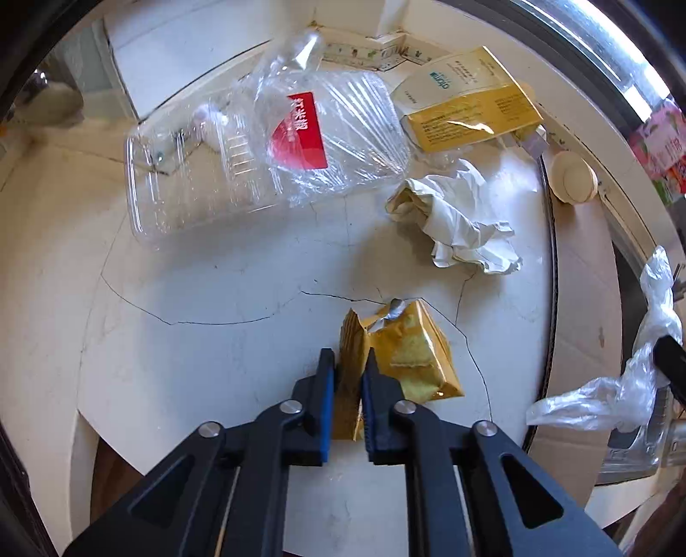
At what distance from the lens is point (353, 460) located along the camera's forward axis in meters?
0.11

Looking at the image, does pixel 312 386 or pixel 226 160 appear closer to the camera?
pixel 312 386

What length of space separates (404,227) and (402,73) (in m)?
0.25

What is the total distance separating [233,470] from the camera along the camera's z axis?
6.3cm

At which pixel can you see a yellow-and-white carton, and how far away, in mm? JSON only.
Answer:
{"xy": [467, 102], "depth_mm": 143}

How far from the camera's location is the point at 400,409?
0.08 m

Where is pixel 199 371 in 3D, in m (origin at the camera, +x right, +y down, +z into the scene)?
(-0.072, 0.041, 0.116)

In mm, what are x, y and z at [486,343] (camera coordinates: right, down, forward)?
(89, 33, 143)

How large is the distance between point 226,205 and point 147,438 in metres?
0.15

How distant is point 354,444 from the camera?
116mm

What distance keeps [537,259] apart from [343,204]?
16.4 cm

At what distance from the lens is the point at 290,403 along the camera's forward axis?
0.08m

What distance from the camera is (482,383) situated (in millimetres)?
134

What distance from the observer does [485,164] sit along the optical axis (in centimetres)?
20.0

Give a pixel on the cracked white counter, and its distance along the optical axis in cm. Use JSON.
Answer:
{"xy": [214, 342], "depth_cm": 12.2}

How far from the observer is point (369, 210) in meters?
0.16

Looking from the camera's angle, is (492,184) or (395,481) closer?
(395,481)

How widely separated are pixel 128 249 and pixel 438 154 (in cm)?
23.3

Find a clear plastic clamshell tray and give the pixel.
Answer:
(193, 180)

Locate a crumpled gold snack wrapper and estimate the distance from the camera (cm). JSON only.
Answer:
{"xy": [403, 355], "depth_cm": 11.5}
